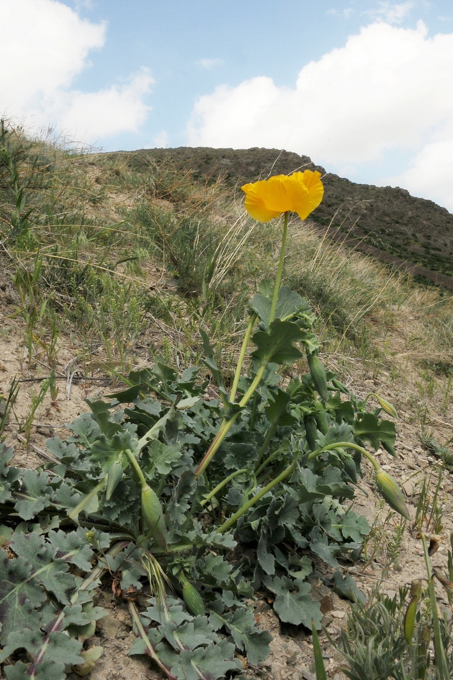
Is the elongated seed pod located at (153, 516) more than 2.6 centimetres in width? No.
Give the 3D distance separating the yellow poppy flower located at (283, 195) and the green flower stem located at (242, 356). Measure in cm. Just the number. 12.3
how long the elongated seed pod located at (153, 516) in real life
Measure in cm. Just the number. 4.1
Tell which of the yellow poppy flower located at (283, 195) and the green flower stem located at (242, 356) is physically bigger. green flower stem
Please identify which of the green flower stem located at (242, 356) and the elongated seed pod located at (153, 516) is nearest the camera. elongated seed pod
